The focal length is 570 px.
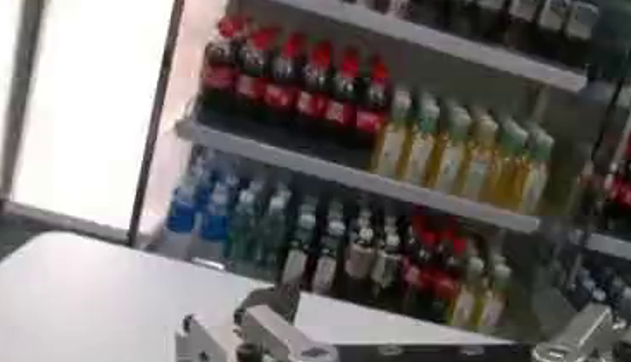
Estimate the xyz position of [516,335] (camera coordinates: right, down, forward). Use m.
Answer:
(0.507, 0.389, 1.399)

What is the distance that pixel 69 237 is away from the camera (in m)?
0.601

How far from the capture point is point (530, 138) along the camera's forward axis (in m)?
1.323

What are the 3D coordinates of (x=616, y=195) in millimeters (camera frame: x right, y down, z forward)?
(741, 37, 1323)

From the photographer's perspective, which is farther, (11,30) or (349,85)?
(11,30)

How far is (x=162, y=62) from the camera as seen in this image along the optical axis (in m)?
1.202

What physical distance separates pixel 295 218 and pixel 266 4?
598 millimetres

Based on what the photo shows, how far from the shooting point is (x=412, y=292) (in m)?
1.393

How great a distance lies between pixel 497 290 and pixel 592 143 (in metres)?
0.433

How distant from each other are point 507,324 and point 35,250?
116.6 centimetres

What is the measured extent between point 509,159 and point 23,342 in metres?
1.114

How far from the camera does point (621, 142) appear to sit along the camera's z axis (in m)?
1.166

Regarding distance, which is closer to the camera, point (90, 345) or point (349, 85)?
point (90, 345)

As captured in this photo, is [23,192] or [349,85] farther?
[23,192]

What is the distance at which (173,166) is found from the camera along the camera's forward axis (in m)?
1.394

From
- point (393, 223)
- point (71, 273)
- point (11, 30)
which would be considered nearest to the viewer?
point (71, 273)

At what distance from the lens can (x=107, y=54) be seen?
192.6cm

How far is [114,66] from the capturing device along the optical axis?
1.934 meters

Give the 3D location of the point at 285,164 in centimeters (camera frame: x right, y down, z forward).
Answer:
(-6.4, -3.9, 131.1)

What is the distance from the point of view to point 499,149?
4.346 feet

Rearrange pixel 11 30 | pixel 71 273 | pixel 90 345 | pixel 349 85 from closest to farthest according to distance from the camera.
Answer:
pixel 90 345 < pixel 71 273 < pixel 349 85 < pixel 11 30

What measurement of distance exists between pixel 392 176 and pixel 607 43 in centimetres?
58.6

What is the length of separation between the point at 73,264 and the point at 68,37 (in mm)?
1577
